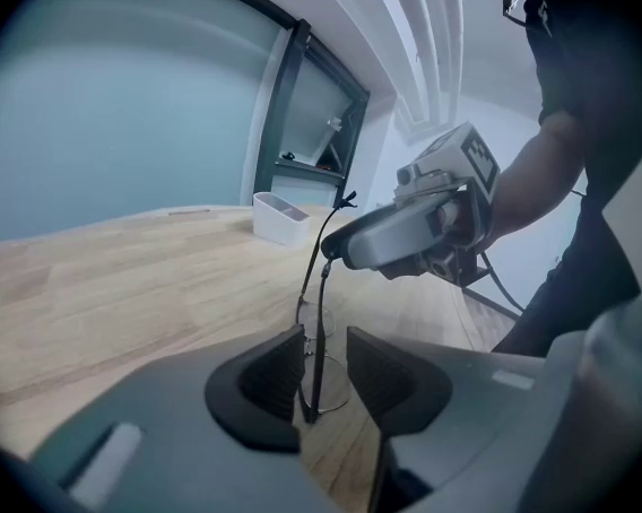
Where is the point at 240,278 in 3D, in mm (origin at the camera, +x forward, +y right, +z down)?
(244, -122, 34)

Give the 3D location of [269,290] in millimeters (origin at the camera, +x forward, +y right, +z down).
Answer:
(238, -74, 50)

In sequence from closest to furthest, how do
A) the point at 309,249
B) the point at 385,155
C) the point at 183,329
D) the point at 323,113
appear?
the point at 183,329 < the point at 309,249 < the point at 323,113 < the point at 385,155

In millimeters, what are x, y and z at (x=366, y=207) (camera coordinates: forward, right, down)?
(1569, 442, -473)

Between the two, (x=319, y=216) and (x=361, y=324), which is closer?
(x=361, y=324)

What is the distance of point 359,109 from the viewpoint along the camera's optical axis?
4.101ft

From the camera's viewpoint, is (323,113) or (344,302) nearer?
(344,302)

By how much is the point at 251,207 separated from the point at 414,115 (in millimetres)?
2455

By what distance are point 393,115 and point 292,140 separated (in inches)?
37.14

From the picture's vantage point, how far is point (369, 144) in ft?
4.41

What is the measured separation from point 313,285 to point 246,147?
929 mm

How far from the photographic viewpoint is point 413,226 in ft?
0.37

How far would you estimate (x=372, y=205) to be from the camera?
1.66 m

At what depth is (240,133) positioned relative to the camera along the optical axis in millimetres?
728

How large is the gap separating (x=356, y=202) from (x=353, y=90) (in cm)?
103.4

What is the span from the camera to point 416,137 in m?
1.81

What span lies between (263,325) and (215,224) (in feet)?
1.07

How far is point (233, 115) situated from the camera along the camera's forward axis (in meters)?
0.65

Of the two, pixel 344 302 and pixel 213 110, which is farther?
pixel 213 110

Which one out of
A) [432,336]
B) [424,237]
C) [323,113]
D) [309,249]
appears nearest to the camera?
[424,237]

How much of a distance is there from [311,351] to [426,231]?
160mm

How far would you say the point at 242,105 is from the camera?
25.42 inches

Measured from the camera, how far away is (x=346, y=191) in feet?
5.29
